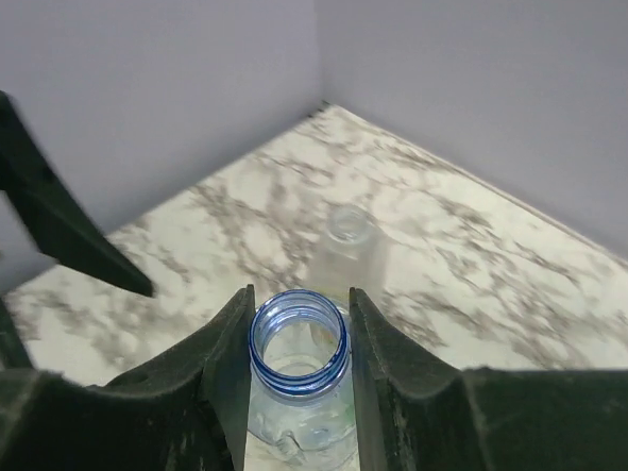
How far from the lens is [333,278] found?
404 mm

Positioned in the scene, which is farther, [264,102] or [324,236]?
[264,102]

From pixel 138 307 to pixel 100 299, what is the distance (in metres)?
0.066

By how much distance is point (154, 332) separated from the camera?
581 millimetres

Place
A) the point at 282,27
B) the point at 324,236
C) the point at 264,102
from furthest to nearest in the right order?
1. the point at 264,102
2. the point at 282,27
3. the point at 324,236

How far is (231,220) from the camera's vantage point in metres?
0.711

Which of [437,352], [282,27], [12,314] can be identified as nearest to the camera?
[437,352]

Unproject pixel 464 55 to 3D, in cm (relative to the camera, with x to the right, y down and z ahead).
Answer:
(23.0, -27.3, 63.0)

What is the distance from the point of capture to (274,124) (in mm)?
888

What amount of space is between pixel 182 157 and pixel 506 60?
22.02 inches

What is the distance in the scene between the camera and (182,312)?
1.967 ft

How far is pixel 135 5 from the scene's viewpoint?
1.935 ft

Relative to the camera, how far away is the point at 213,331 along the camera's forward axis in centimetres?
10.4

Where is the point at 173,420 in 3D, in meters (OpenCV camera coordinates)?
(-0.021, 0.028, 0.062)

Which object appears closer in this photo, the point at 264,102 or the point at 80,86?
the point at 80,86

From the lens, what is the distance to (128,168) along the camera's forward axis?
709 mm

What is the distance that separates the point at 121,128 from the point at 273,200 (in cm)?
26.7

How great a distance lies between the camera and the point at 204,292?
618 mm

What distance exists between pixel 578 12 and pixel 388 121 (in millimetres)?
389

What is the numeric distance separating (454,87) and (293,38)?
32.9cm

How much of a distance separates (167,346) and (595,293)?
0.596 meters

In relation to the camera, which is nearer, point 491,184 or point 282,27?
point 491,184

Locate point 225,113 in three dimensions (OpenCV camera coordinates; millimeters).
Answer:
(-166, -229, 790)
